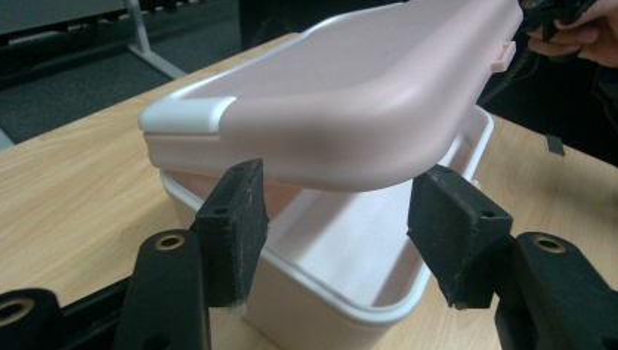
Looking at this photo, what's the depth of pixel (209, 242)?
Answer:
about 72mm
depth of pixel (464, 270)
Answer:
about 75mm
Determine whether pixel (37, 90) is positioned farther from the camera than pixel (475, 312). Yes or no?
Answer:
yes
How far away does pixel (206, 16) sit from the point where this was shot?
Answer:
about 2196mm
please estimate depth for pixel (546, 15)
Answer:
about 227mm
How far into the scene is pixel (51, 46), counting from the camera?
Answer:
about 1658mm
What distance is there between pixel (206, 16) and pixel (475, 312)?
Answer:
about 2420mm
